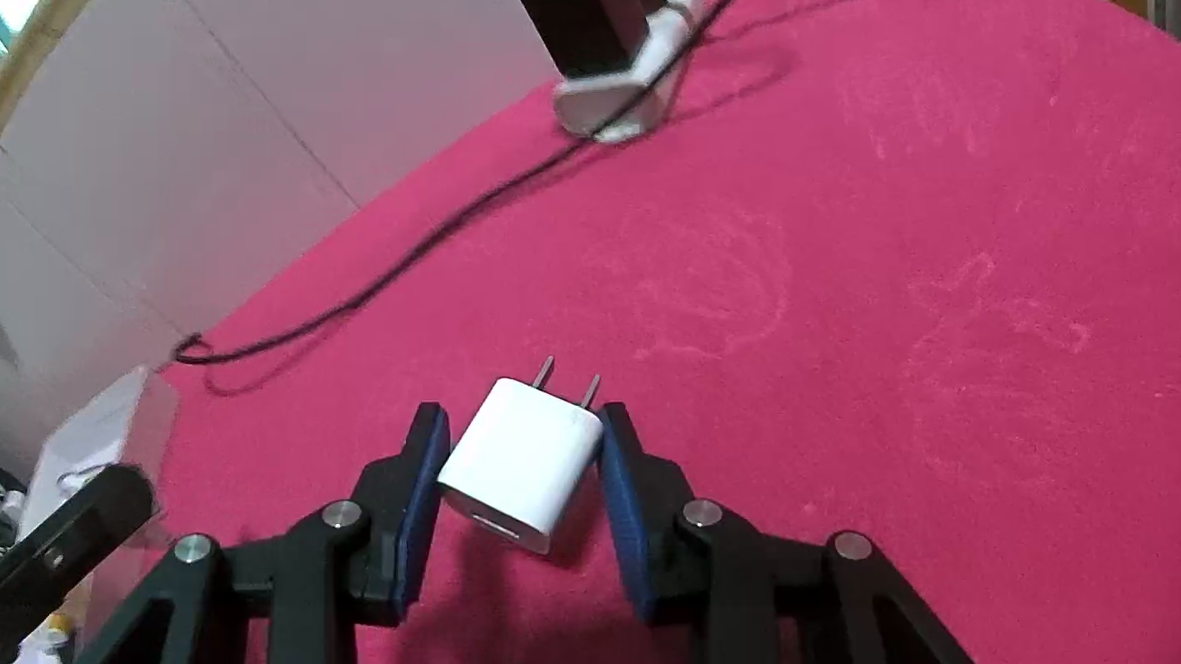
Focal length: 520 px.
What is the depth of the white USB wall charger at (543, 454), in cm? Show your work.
Actual size ≈ 2.6 cm
Opposite edges: (472, 417), (583, 476)
Size in pixels = √((583 - 472)² + (476 - 417)²) = 126 px
Distance from the camera = focal length · actual size / size in pixels = 520 · 2.6 / 126 = 10.7 cm
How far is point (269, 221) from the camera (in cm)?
33.0
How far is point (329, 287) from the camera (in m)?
0.29
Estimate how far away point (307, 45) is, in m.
0.27
